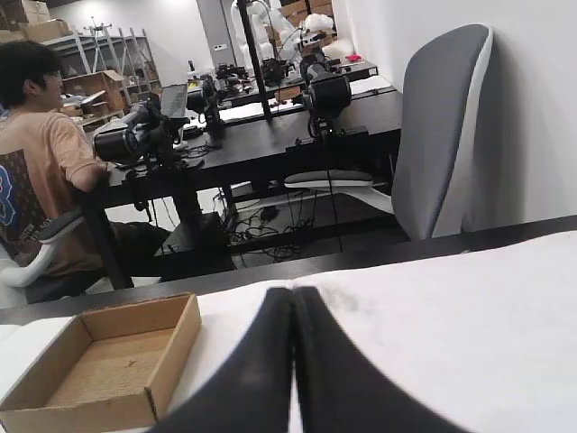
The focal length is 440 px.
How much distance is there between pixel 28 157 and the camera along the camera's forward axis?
4.883 ft

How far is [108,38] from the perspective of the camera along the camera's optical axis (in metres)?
5.33

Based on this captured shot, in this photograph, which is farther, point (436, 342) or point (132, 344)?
point (132, 344)

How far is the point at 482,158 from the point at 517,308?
450mm

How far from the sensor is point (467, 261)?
544 millimetres

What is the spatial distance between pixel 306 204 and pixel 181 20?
3.75 meters

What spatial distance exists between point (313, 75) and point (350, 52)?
280.5 centimetres

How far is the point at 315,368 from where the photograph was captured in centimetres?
7.8

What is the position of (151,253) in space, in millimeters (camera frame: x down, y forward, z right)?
(242, 1893, -591)

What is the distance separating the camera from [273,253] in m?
2.28

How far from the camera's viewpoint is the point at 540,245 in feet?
1.77

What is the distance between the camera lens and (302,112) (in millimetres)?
2021

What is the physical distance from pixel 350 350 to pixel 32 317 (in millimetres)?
705

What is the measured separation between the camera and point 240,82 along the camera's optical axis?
309.4 cm

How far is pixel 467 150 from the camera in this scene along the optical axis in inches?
27.64

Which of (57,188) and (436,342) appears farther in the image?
(57,188)

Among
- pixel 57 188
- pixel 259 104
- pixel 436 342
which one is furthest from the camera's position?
pixel 259 104

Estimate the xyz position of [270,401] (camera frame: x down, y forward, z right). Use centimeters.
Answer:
(3.1, 6.8, -0.3)

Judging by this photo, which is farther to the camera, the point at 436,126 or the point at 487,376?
the point at 436,126

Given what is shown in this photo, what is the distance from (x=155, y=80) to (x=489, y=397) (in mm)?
5785

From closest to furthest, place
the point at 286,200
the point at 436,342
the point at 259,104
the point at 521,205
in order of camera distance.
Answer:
the point at 436,342
the point at 521,205
the point at 259,104
the point at 286,200

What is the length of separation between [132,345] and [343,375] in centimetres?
51.0

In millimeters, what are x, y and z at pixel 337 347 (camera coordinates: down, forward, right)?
(29, 85, 9)
